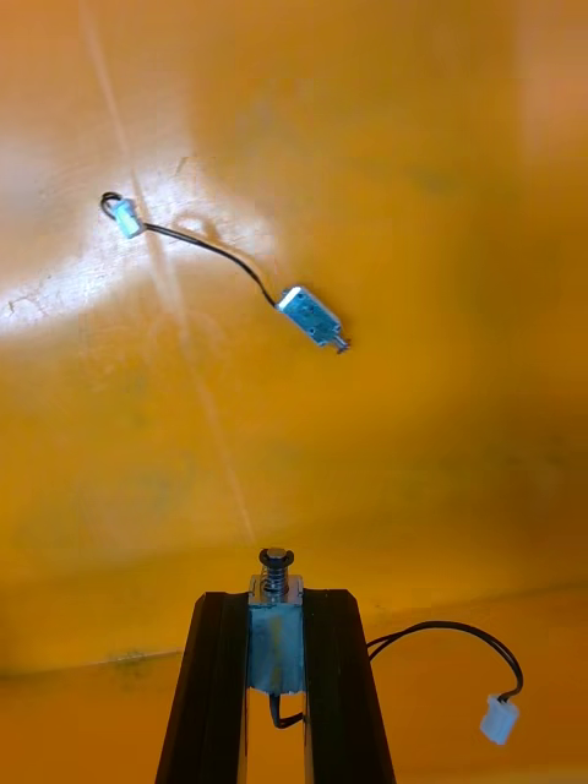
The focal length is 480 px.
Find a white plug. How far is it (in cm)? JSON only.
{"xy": [499, 719], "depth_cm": 15.9}
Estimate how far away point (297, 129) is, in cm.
15.2
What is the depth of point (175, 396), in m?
0.182
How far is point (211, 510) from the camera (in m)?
0.196
